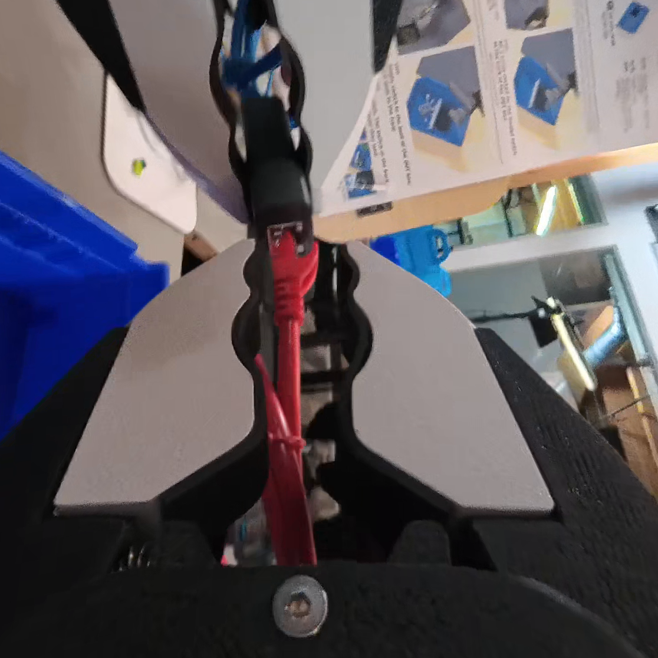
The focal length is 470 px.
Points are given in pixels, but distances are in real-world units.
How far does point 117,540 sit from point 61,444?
1.9cm

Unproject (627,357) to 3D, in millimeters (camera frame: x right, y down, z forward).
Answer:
(2659, 204, 4466)

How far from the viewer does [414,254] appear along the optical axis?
86.80 inches

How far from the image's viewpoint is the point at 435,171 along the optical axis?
497mm

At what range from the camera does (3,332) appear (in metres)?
0.300

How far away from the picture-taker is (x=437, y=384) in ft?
0.277

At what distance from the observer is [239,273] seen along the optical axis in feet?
0.358

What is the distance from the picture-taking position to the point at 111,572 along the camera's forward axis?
0.056m

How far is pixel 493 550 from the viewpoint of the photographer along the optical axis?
0.063 meters

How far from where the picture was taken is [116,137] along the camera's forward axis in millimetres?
430

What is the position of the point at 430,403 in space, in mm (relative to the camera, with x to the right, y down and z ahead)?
(17, 11, 81)

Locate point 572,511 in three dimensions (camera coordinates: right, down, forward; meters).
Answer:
(0.032, 0.023, 0.068)

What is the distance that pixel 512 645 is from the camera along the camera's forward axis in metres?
0.052
